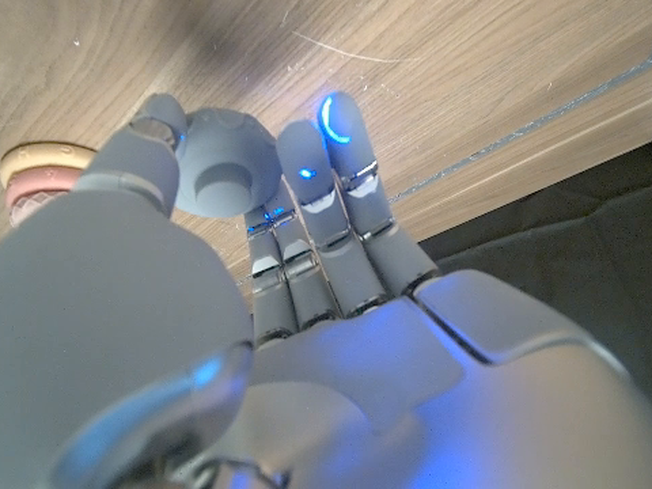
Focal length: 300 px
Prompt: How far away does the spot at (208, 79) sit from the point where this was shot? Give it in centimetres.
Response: 22.3

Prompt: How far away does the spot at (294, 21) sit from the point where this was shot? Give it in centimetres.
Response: 20.4

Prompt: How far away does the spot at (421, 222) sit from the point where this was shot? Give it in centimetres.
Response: 59.5

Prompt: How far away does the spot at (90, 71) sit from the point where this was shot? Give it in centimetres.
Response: 19.6

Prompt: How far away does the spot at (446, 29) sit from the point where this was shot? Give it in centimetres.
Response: 24.0

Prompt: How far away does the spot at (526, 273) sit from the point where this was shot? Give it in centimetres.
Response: 58.2

